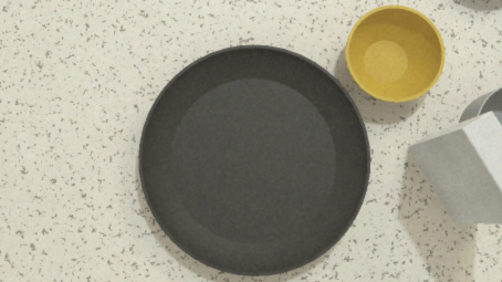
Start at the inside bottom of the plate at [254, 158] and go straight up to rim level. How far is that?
0.02 metres
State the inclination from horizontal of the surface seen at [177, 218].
32°
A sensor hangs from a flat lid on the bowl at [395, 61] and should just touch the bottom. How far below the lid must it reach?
0.03 metres
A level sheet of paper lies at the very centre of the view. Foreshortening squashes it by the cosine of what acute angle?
7°
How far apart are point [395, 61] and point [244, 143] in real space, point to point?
0.16 metres
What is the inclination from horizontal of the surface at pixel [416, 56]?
45°
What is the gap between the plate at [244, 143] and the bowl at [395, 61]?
0.01 metres
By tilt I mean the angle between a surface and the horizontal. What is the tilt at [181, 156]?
0°
